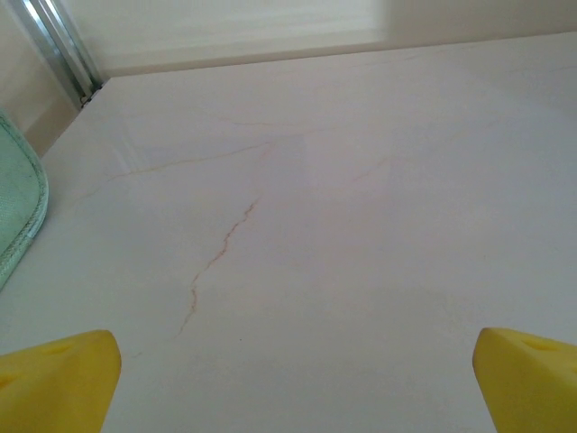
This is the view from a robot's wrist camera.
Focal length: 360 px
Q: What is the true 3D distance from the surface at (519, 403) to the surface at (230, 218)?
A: 18.2 centimetres
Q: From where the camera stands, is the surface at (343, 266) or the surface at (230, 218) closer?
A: the surface at (343, 266)
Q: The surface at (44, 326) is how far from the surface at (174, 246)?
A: 8.0 centimetres
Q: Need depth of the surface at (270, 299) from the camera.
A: 18.7 centimetres
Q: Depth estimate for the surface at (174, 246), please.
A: 22.1 centimetres
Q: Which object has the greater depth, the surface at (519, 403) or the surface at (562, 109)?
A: the surface at (562, 109)
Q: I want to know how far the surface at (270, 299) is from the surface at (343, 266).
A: 4.4 centimetres
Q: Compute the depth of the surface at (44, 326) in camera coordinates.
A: 19.3 centimetres
